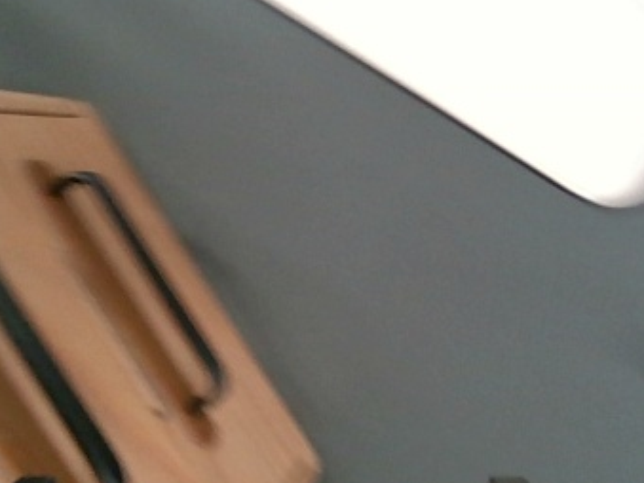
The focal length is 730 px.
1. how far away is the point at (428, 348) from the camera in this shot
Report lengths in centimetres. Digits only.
54.7
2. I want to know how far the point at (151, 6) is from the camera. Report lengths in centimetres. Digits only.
55.0
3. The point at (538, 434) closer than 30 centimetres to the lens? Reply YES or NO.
NO
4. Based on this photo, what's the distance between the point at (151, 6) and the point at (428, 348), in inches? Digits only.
13.1
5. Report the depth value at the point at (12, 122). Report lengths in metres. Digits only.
0.454
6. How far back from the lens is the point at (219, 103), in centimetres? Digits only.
55.1
